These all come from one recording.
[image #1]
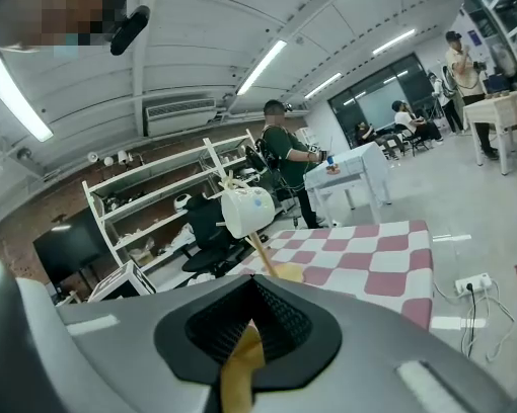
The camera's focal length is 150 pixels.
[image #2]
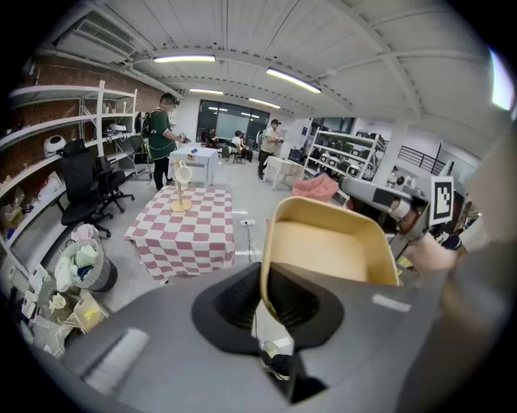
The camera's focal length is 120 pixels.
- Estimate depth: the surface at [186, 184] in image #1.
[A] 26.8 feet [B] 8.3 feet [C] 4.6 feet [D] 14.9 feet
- B
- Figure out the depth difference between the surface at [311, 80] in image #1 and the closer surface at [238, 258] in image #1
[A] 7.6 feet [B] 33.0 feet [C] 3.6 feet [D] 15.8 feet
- C
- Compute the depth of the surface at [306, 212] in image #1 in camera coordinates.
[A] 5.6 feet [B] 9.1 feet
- A
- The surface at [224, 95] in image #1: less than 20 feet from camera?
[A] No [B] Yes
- B
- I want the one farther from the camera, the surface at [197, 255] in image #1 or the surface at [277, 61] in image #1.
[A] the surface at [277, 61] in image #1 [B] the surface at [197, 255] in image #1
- A
